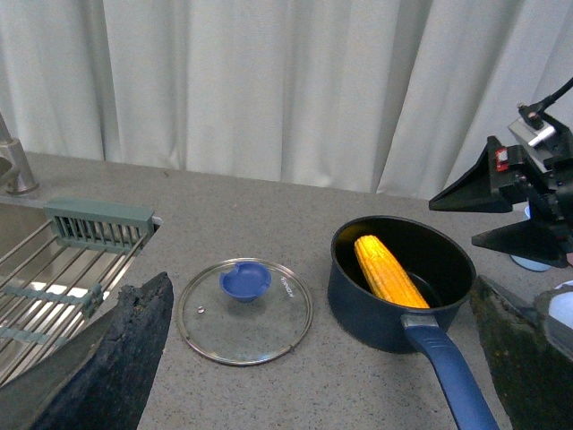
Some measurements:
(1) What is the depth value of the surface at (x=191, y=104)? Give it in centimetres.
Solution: 68.4 cm or so.
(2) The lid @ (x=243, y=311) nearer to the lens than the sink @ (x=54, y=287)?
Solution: Yes.
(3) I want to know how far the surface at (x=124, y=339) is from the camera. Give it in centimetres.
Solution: 7.3 cm or so.
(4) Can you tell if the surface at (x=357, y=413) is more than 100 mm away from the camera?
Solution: Yes.
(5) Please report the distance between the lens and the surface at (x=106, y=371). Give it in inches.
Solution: I'd estimate 2.7 in.
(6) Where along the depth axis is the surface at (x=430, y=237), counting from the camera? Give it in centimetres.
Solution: The surface at (x=430, y=237) sits about 47.5 cm away.
